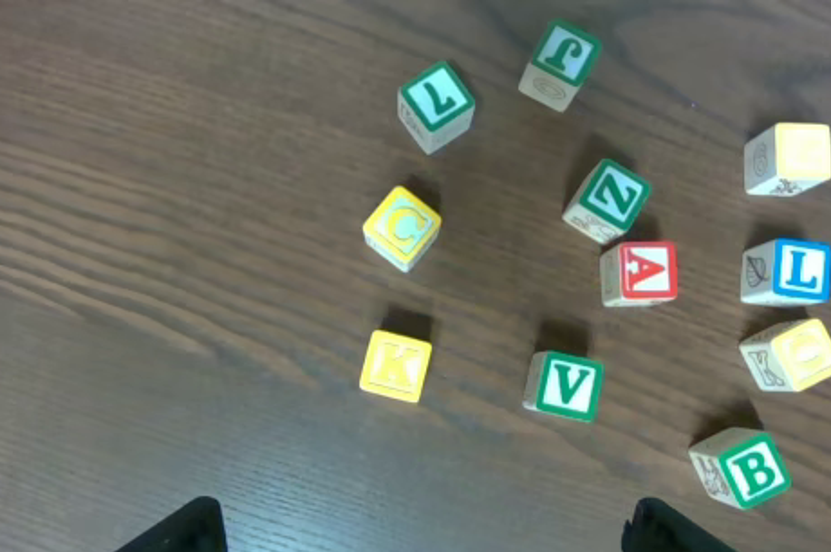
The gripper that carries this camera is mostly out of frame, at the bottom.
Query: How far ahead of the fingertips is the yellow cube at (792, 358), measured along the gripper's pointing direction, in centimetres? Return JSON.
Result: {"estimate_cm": 18.9}
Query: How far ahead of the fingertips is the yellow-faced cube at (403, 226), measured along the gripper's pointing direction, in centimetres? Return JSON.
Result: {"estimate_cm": 21.6}
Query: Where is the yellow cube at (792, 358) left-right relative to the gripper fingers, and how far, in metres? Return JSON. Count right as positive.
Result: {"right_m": 0.189}
